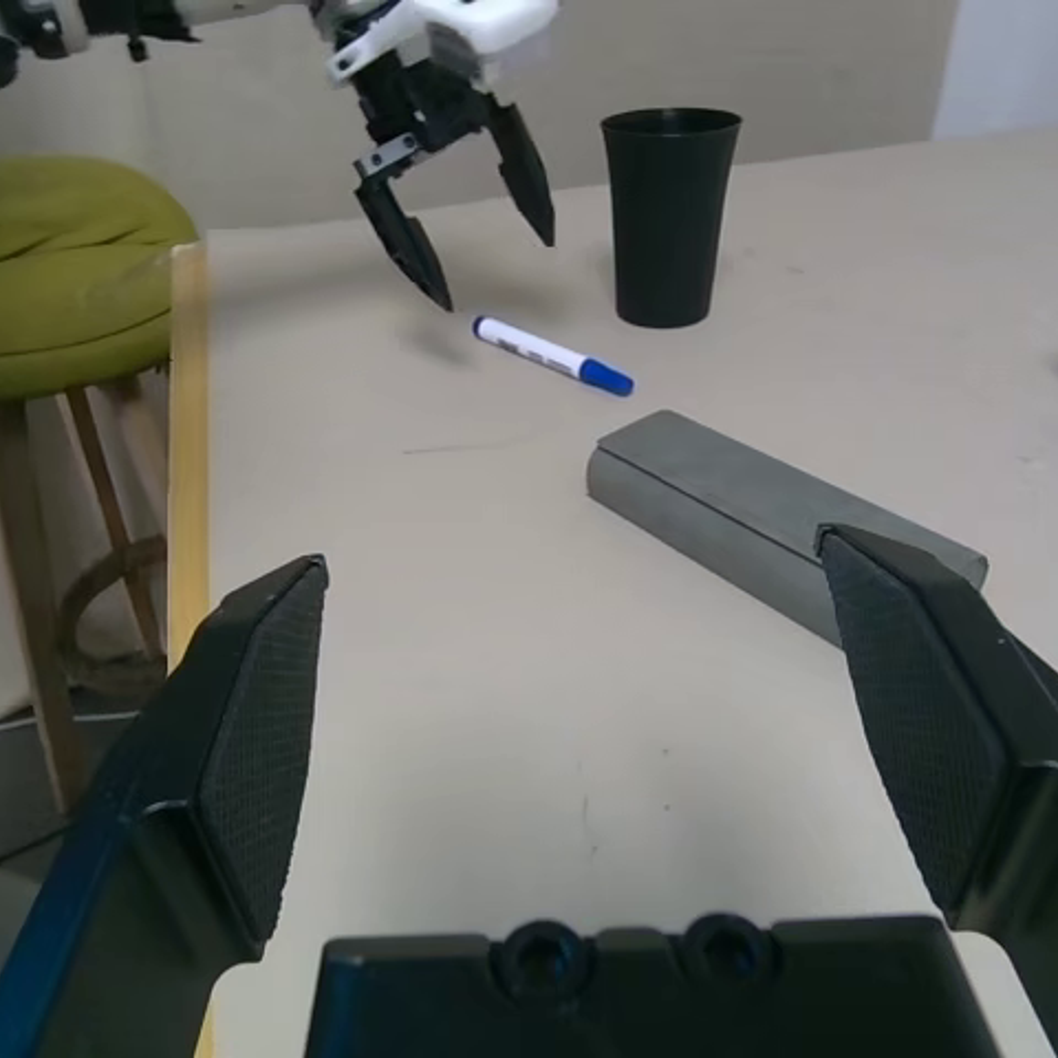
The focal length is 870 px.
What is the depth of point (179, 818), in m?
0.080
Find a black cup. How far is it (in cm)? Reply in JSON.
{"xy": [673, 214], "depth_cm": 51.6}
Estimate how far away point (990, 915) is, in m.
0.086
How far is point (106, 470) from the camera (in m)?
1.185
